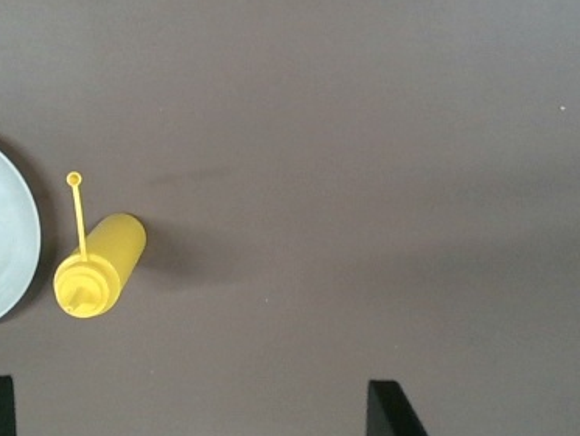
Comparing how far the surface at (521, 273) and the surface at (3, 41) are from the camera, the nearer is the surface at (3, 41).
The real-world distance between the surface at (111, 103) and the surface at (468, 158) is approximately 32.8 cm.
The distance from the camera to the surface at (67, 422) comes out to 59.4 cm.
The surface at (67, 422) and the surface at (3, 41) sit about 37.3 cm from each other.
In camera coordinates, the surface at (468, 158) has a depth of 56.1 cm.
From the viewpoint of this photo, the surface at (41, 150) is 53.0 cm away.
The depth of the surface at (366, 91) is 54.0 cm.
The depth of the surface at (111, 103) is 52.5 cm.
